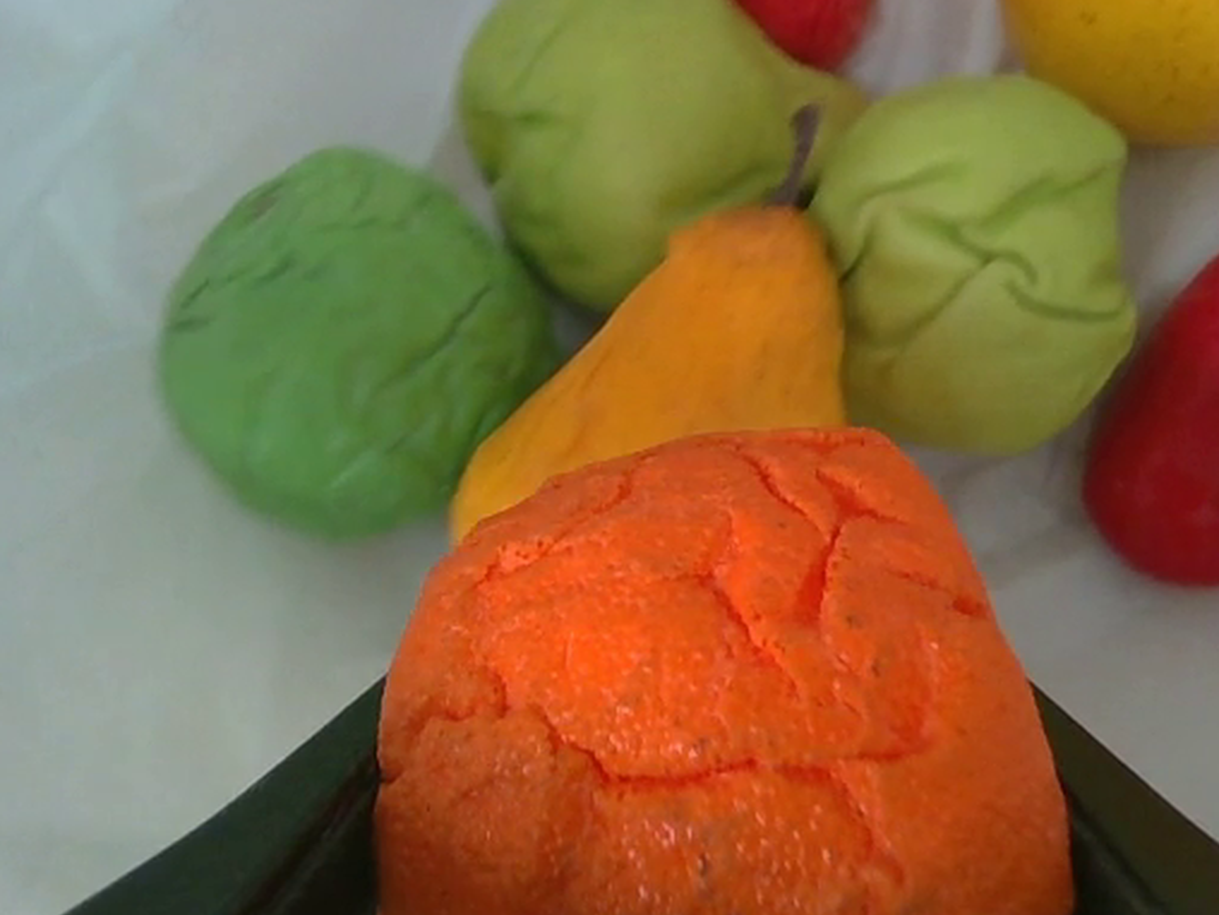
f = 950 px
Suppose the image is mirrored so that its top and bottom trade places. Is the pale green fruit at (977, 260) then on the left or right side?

right

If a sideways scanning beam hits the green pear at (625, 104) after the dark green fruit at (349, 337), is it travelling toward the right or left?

right

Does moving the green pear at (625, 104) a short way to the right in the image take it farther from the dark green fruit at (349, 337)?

yes

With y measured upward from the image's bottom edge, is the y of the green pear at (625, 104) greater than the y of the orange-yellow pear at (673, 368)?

yes

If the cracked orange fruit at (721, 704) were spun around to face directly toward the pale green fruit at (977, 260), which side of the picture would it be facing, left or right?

right

